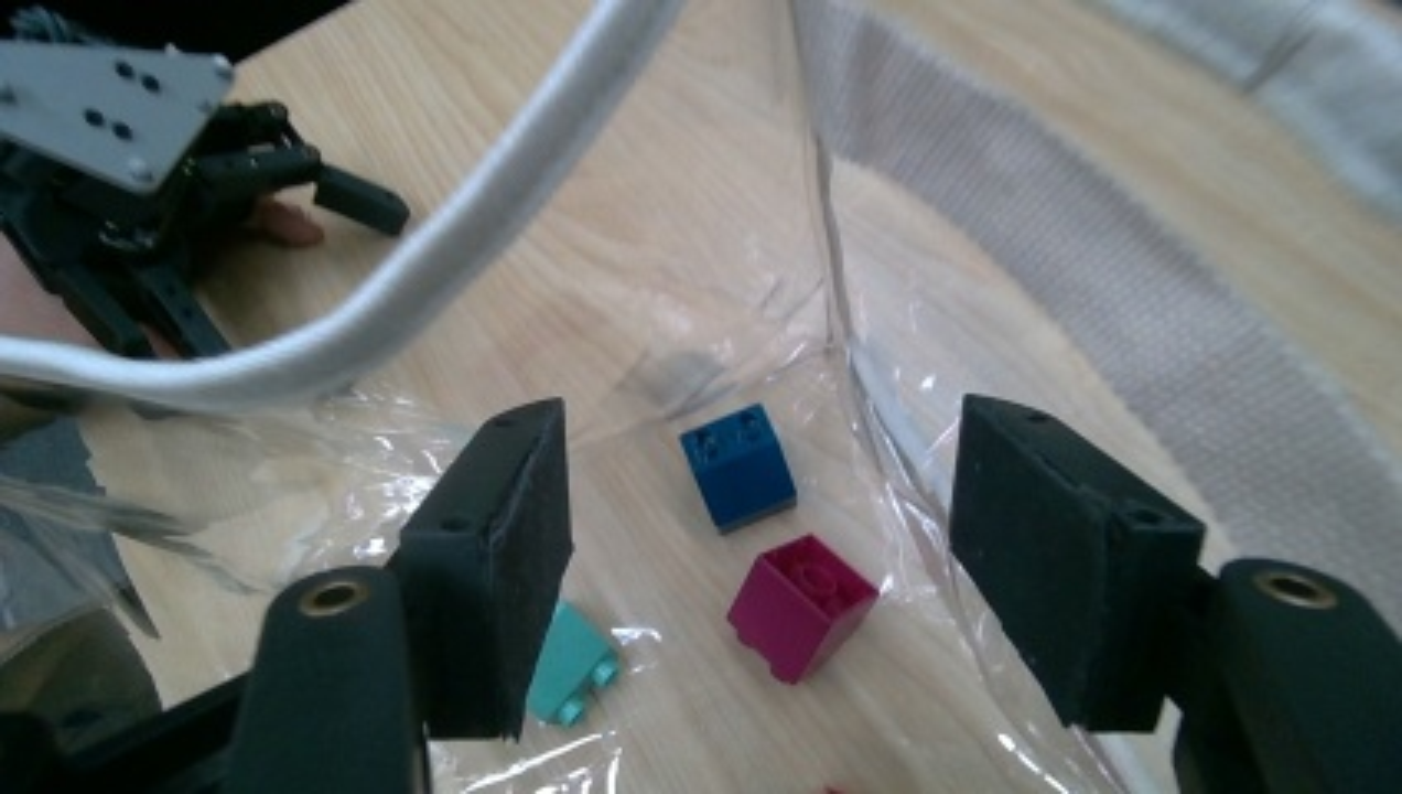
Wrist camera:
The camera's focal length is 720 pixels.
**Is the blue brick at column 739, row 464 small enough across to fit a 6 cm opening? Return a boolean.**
true

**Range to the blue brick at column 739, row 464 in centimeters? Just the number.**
24

